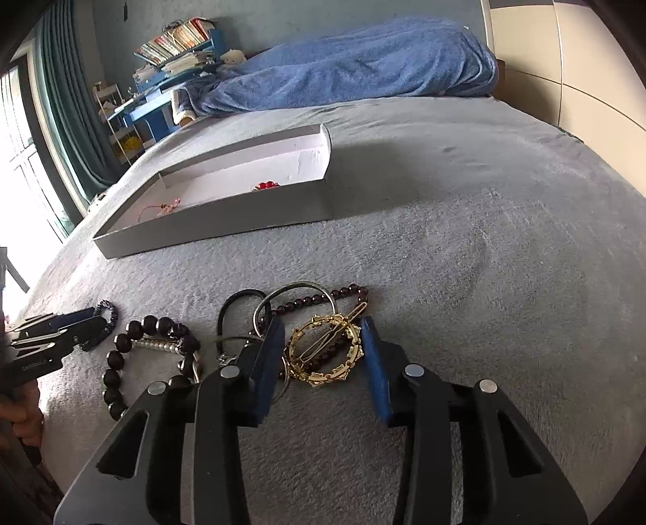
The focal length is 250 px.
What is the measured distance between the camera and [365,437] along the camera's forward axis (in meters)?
0.085

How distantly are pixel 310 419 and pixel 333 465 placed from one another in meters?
0.025

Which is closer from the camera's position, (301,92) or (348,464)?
(348,464)

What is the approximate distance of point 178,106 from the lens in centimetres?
82.1

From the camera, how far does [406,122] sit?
1.345ft

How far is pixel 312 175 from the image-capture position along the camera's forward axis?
0.875ft

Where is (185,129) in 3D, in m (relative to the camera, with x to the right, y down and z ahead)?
(-0.531, -0.516, 0.755)

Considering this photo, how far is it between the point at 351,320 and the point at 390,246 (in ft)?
0.218

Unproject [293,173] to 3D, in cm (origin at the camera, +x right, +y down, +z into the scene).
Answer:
(-3.5, -10.4, 27.9)

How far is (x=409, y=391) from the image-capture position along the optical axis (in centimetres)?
6.9

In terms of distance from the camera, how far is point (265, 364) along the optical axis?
0.081m

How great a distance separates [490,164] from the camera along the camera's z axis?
0.244m

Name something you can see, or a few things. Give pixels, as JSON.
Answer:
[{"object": "black hair tie", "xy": [230, 307]}, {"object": "silver ring", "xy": [298, 285]}, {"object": "gold ring hair clip", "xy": [323, 355]}, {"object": "dark red bead strand", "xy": [347, 291]}]

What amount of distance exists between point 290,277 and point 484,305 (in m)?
0.123

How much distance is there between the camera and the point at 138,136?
1584 millimetres

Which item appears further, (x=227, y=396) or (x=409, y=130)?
(x=409, y=130)

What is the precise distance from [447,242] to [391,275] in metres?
0.052
